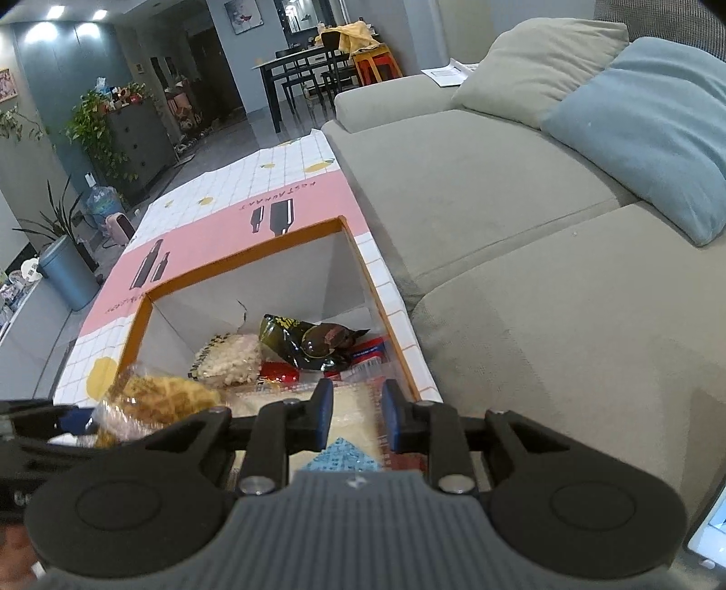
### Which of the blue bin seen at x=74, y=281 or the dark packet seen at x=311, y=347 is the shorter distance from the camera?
The dark packet.

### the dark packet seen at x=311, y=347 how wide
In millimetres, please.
44 millimetres.

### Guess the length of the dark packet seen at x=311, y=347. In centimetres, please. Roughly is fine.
8 centimetres.

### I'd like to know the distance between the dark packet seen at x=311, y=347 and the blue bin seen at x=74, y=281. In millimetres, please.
1894 millimetres.

